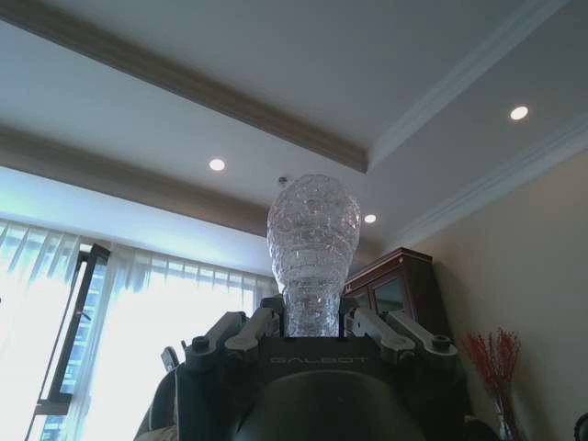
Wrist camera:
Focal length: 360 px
Operator: From this vantage point, how far off is the spot at x=68, y=427?
Robot: 2.78 metres
Operator: I'm wondering how far the spot at x=390, y=299 is from the spot at x=68, y=427.
Robot: 2.84 metres
Operator: How far away does the spot at x=390, y=299 sit from the point where this was shot?
Robot: 3.27 metres
Operator: what is distance of the spot at x=305, y=111 to the camera
Robot: 2.65 metres
Operator: What's the depth of the spot at x=141, y=367 in this frame?
Robot: 3.26 metres
Operator: closer to camera: the spot at x=239, y=90 or the spot at x=87, y=367?
Robot: the spot at x=239, y=90
